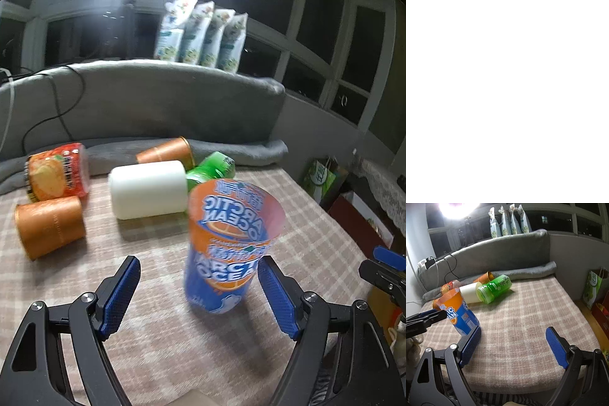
Q1. How far from the camera would you say the cup near (460, 312) is?
a) 19.0 centimetres b) 41.5 centimetres c) 8.7 centimetres
A1. a) 19.0 centimetres

Q2. Depth estimate for the surface at (534, 298), please.
a) 15.2 centimetres b) 3.7 centimetres c) 7.5 centimetres d) 30.7 centimetres
A2. d) 30.7 centimetres

Q3. Say the depth of the surface at (546, 347).
a) 18.0 centimetres b) 8.6 centimetres
A3. a) 18.0 centimetres

Q4. Is the surface at (572, 235) more remote from the camera than the surface at (551, 249)?
a) No b) Yes
A4. b) Yes

